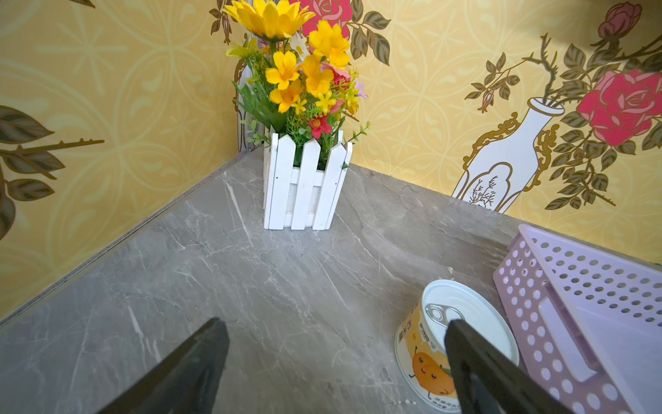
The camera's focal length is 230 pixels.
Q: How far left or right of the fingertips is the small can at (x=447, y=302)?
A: Maybe 10 cm to the right.
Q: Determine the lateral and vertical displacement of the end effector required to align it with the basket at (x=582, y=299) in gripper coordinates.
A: Go 34 cm to the right and 16 cm down.
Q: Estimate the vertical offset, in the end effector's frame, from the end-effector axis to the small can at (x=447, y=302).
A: You'd move 7 cm down.
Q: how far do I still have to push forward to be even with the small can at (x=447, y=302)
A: Still 8 cm.
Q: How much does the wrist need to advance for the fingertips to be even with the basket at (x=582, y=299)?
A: 16 cm ahead.
